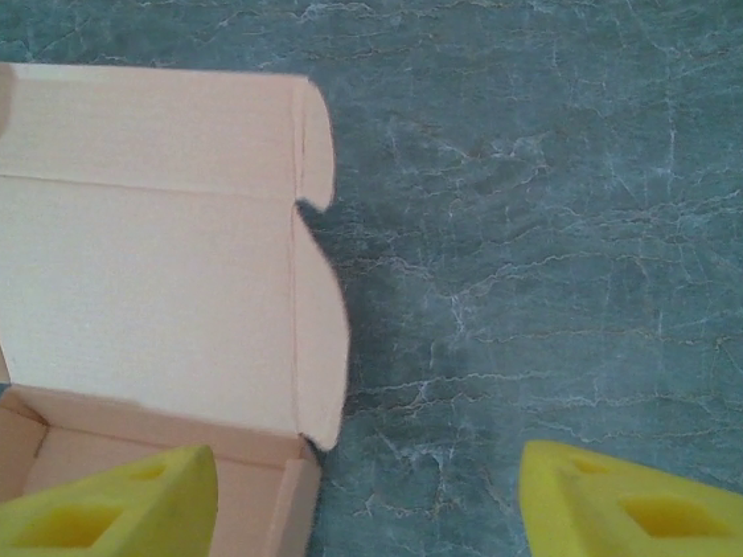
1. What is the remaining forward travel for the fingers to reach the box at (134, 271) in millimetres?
~107 mm.
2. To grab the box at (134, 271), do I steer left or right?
Left.
